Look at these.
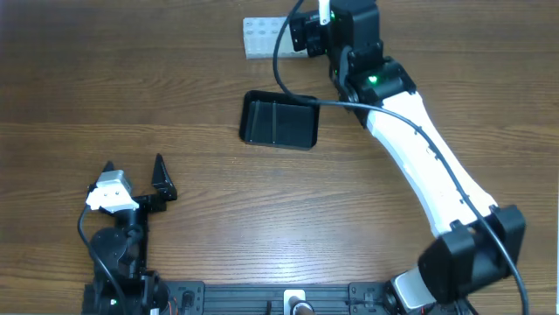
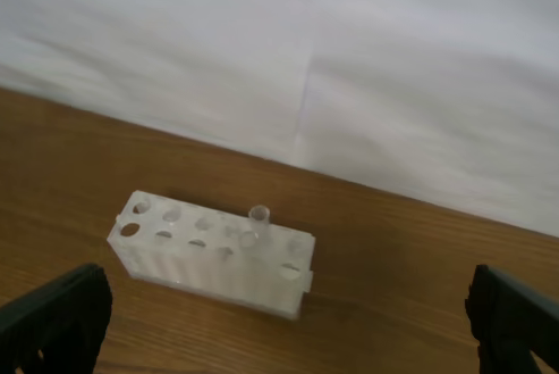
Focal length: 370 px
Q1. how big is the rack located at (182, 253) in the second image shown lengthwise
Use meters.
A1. 0.18

